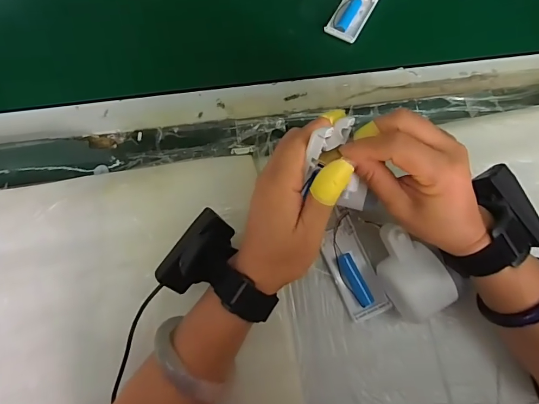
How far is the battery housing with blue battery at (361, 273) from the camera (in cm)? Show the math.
Opposite edges: (336, 217), (380, 314)
True span ≈ 10.2 cm
Span in pixels = √((380 - 336)² + (314 - 217)²) = 107 px
Focal length ≈ 390 px
Distance from the camera = focal length × true span / span in pixels = 390 × 10.2 / 107 = 37.2 cm
